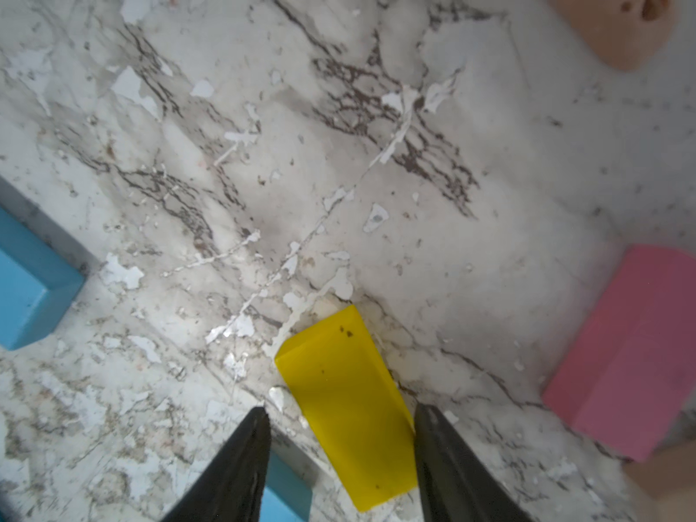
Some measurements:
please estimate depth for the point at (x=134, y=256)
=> 10.4 cm
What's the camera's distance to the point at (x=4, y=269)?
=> 9.0 cm
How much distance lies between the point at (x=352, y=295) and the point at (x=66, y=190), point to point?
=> 10.9 cm
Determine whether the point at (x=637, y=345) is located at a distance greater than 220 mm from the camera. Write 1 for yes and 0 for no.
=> 0
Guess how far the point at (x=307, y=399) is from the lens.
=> 9.5 cm
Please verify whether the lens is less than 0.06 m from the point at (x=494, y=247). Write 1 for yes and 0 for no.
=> 0
